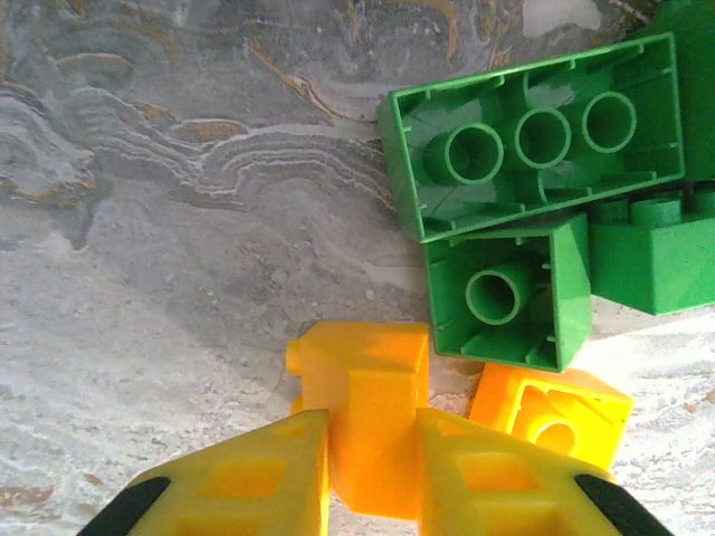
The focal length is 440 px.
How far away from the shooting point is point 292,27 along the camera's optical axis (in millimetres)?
104

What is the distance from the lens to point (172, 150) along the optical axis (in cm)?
10.5

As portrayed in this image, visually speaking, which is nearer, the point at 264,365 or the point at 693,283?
the point at 693,283

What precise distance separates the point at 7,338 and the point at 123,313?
28mm

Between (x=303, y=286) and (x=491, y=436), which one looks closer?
(x=491, y=436)

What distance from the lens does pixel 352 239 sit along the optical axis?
0.376 ft

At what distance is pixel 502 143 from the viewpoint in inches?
3.87

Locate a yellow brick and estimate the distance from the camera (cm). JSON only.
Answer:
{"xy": [363, 370], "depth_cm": 8.6}

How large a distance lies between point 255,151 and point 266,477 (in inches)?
2.90

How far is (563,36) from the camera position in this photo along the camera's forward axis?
113 millimetres

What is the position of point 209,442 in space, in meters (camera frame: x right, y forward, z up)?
(-0.042, 0.119, -0.047)

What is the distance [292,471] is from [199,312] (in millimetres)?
60

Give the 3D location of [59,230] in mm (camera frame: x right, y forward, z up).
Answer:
(-73, 105, 9)

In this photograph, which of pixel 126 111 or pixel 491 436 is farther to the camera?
pixel 126 111

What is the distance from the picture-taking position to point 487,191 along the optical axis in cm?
11.2

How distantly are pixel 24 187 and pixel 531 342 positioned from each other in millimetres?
124

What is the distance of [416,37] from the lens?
0.356ft

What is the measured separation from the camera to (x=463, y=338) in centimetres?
11.1
